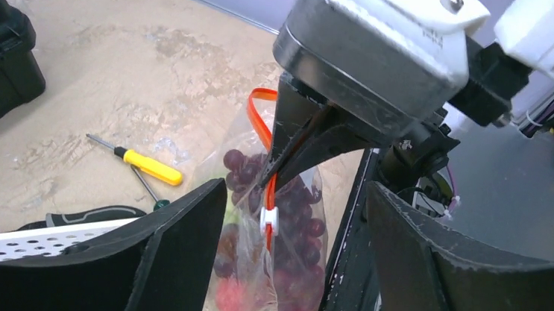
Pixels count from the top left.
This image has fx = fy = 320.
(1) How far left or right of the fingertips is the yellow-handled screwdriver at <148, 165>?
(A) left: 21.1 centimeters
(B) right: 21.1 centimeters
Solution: (A)
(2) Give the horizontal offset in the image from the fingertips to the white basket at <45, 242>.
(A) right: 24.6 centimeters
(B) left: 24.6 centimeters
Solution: (B)
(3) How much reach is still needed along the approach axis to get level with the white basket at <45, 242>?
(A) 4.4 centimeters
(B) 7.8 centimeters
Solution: (A)
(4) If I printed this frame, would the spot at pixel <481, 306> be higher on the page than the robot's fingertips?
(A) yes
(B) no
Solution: (B)
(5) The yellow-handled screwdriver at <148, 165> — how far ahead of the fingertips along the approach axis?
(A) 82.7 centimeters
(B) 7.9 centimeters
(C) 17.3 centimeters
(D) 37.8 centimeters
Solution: (C)
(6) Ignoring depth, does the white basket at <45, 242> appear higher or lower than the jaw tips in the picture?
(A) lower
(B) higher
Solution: (A)
